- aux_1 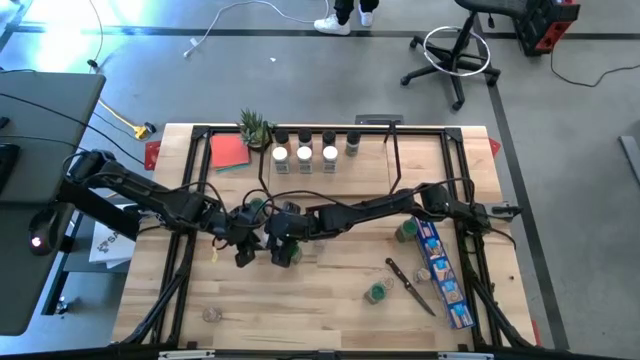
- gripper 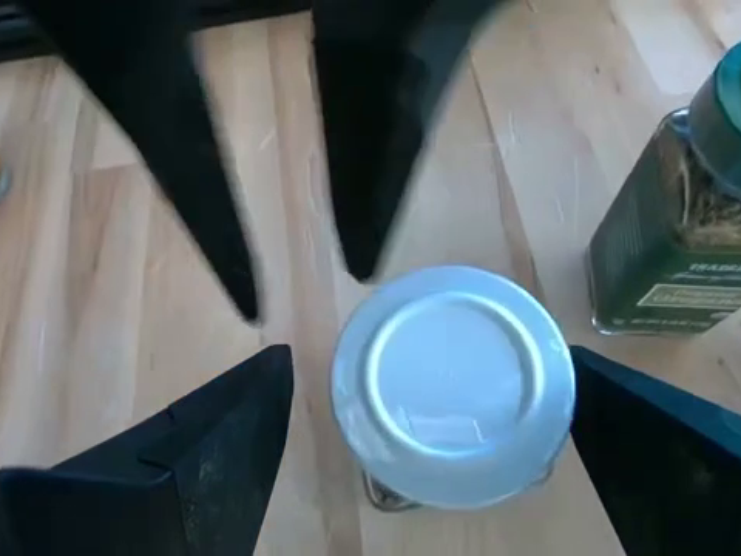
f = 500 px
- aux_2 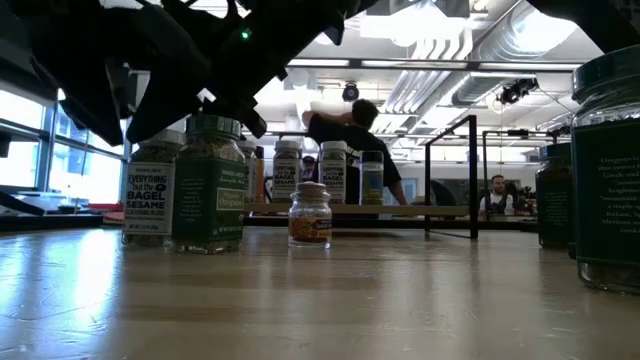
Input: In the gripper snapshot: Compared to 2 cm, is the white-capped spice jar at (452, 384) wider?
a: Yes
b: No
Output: a
